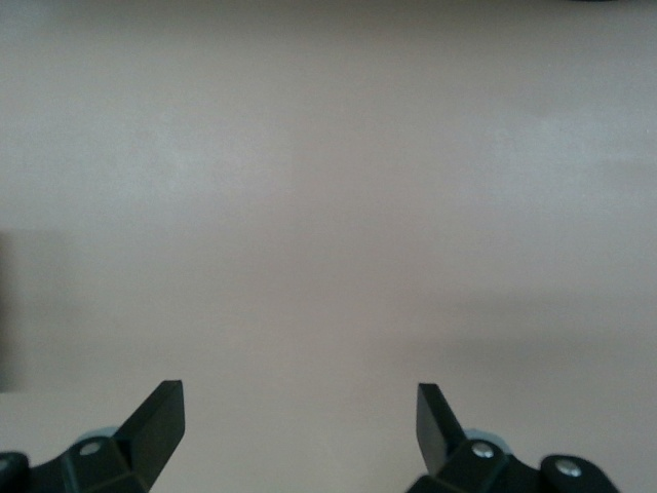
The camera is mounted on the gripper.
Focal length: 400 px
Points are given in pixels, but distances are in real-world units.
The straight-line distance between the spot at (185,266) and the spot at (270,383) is 22cm.
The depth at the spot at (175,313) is 61cm.
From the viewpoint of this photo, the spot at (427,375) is 61cm away.
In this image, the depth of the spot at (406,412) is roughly 61cm.
